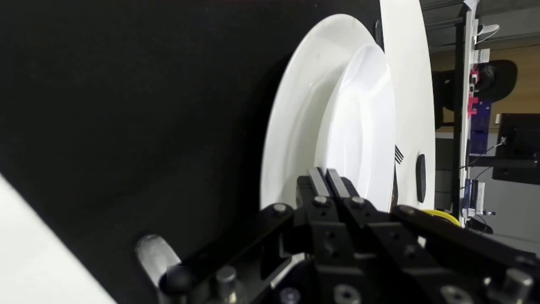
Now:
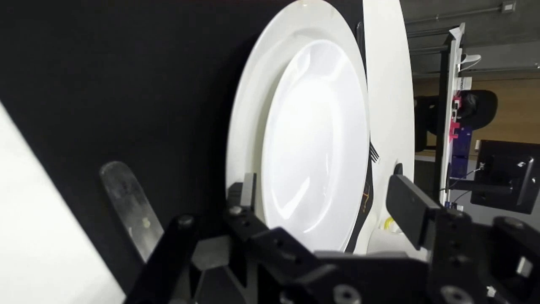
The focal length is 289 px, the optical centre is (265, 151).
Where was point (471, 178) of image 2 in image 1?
[492, 153]
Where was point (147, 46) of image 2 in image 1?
[170, 108]
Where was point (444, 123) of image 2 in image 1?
[462, 100]
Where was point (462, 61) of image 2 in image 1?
[479, 32]
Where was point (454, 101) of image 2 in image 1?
[472, 75]
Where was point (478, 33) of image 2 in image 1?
[493, 0]
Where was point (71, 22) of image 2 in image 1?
[92, 106]
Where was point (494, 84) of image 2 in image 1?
[513, 52]
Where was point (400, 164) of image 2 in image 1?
[422, 155]
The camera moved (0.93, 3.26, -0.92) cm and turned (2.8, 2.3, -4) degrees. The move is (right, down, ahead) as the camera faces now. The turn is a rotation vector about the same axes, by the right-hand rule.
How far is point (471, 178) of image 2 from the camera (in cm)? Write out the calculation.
Match in image 1: (492, 153)
Lens distortion: small
With the camera's turn undone = (492, 153) rotated by (-2.8, -2.3, 4) degrees = (473, 182)
Disparity in y = 182 - 178 = 4 px, too small to triangulate
Depth: about 236.6 cm
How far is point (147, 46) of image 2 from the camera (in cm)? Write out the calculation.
Match in image 1: (170, 108)
Lens distortion: small
With the camera's turn undone = (170, 108) rotated by (-2.8, -2.3, 4) degrees = (160, 115)
Disparity in y = 115 - 46 = 69 px
Pixels from centre = 115 - 151 = -36 px
Depth = (focal length * move down - pixels from centre * move ahead) / disparity = (289 * 3.26 - (-36) * (-0.92)) / 69 = (942.14 - 33.12) / 69 = 909.02 / 69 = 13.2 cm
